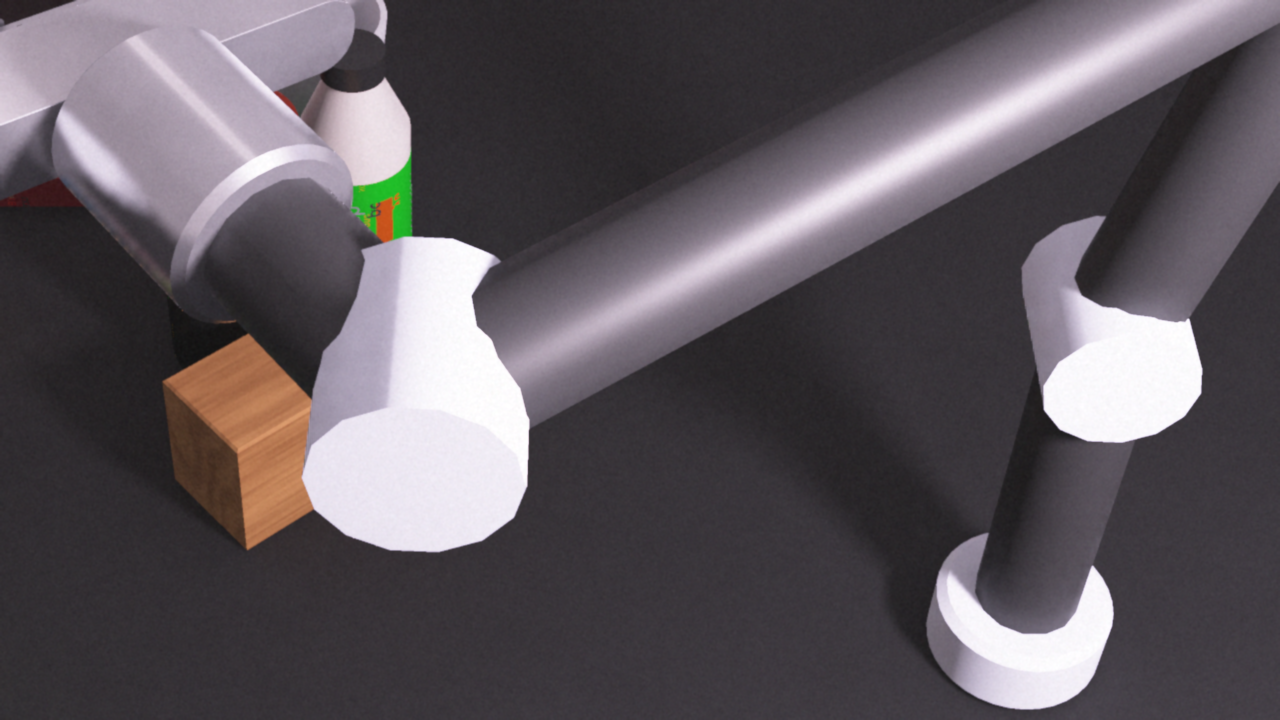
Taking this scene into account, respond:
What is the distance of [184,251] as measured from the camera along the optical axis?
601 mm

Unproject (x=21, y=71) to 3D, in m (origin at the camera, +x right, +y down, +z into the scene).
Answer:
(-0.178, -0.083, 0.635)

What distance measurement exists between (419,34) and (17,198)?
247 mm

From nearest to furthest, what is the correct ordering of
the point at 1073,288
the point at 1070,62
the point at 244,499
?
the point at 1070,62 → the point at 1073,288 → the point at 244,499

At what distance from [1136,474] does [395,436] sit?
0.565 meters

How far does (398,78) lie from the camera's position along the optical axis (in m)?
1.203

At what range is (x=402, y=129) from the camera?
1.012 m

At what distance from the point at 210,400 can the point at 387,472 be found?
1.289 feet

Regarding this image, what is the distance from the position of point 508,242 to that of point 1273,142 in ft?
1.568

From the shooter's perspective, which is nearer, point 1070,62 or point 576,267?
point 576,267

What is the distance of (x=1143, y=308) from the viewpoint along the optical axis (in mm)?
785

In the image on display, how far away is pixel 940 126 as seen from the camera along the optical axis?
24.10 inches

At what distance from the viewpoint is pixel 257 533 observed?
0.967 m

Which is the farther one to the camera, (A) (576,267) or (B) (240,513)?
(B) (240,513)

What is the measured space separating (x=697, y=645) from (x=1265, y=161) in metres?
0.341

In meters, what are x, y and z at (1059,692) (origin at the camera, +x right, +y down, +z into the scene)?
(0.177, 0.140, 0.930)

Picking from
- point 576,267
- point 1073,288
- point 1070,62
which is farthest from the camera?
point 1073,288

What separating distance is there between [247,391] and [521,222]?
22.9 centimetres

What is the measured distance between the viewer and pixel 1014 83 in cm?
61.9

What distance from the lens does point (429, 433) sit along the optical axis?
0.556 metres

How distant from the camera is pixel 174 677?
92.2cm

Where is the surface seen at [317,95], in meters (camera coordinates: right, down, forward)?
(-0.146, -0.120, 1.000)

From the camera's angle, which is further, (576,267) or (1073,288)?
(1073,288)
